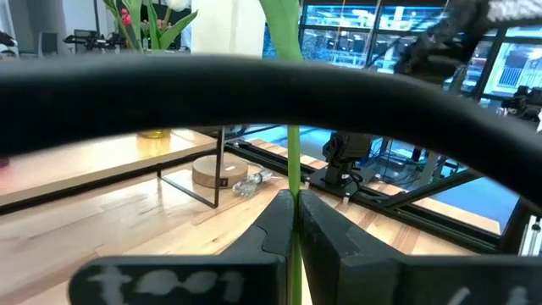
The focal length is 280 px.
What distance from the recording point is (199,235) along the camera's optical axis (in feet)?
1.571

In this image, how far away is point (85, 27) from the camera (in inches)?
138.54

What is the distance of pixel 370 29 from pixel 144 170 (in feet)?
11.682

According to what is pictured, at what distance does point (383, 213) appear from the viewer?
24.33 inches

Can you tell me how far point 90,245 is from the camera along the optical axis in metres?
0.427

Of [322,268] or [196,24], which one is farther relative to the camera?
[196,24]

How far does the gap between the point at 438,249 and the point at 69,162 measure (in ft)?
2.083

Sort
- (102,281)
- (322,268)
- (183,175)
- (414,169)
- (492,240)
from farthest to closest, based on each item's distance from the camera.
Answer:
(414,169)
(183,175)
(492,240)
(322,268)
(102,281)

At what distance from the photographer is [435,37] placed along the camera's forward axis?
40.1cm

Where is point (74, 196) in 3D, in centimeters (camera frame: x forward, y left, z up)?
(54.5, 39.9, -8.3)

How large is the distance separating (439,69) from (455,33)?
0.054 m

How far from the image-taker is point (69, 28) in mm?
3550

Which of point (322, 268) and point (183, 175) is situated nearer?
point (322, 268)

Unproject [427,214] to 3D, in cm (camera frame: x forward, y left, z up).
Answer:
(60.4, -34.3, -13.3)

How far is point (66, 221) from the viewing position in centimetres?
47.1

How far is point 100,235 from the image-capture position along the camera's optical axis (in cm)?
45.0

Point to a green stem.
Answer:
(294, 161)

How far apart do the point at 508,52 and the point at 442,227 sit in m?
2.957
